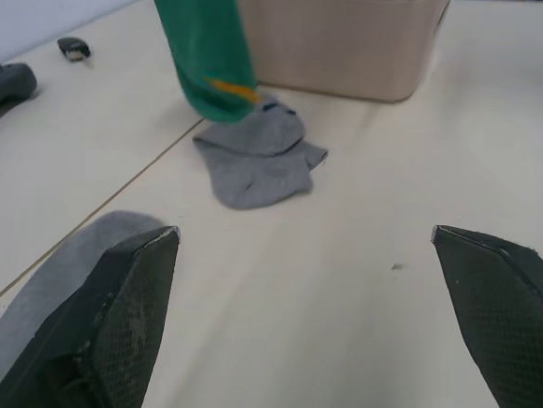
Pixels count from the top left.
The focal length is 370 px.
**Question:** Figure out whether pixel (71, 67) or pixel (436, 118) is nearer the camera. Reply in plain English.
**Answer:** When pixel (436, 118) and pixel (71, 67) are compared by distance to the camera, the closer is pixel (436, 118).

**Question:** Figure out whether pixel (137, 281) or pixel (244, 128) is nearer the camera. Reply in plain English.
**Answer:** When pixel (244, 128) and pixel (137, 281) are compared by distance to the camera, the closer is pixel (137, 281).

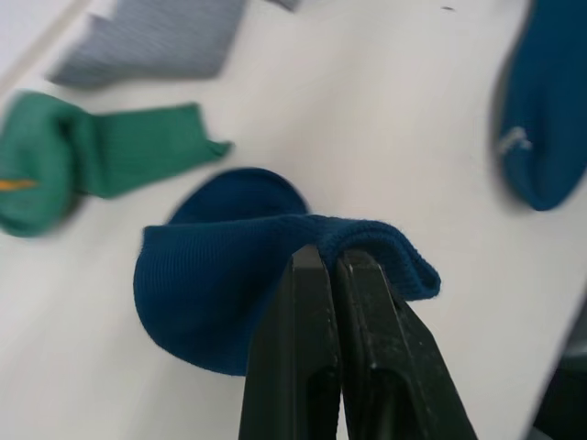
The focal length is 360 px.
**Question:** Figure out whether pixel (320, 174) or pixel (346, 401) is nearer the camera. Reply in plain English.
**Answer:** When pixel (346, 401) and pixel (320, 174) are compared by distance to the camera, the closer is pixel (346, 401).

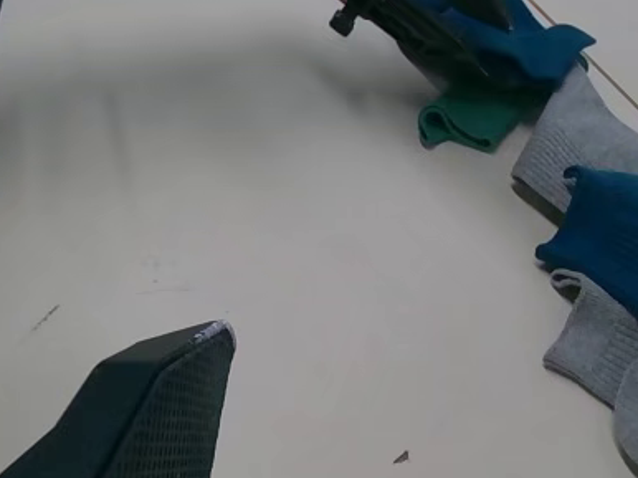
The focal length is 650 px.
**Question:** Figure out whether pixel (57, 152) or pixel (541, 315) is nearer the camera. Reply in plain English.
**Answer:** When pixel (541, 315) and pixel (57, 152) are compared by distance to the camera, the closer is pixel (541, 315).

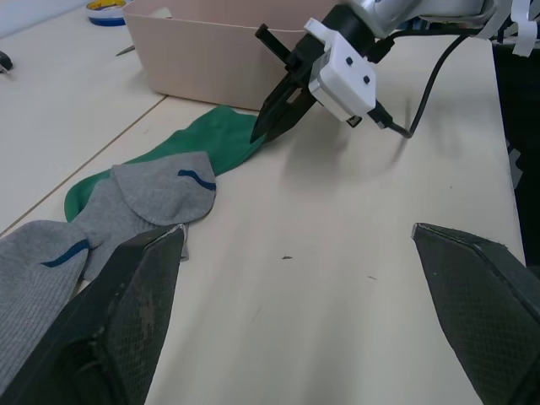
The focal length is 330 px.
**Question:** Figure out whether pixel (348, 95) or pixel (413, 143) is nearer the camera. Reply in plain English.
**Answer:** When pixel (413, 143) and pixel (348, 95) are compared by distance to the camera, the closer is pixel (348, 95).

